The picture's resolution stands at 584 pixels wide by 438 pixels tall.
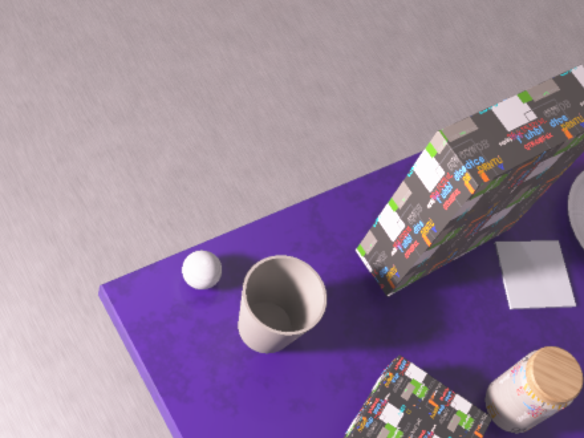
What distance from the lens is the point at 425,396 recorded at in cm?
104.3

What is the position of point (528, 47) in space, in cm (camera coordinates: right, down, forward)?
(59.2, -43.0, 243.3)

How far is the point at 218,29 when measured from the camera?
87.55 inches

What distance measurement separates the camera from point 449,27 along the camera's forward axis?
2.398 m

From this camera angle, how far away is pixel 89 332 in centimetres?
183.5

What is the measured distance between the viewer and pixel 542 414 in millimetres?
1040

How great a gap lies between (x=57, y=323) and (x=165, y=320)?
814mm

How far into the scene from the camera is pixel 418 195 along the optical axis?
100.8 centimetres

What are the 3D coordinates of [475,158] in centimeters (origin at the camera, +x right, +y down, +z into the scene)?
(17.6, -5.8, 93.2)

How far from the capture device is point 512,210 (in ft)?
3.720

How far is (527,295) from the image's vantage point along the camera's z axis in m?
1.193
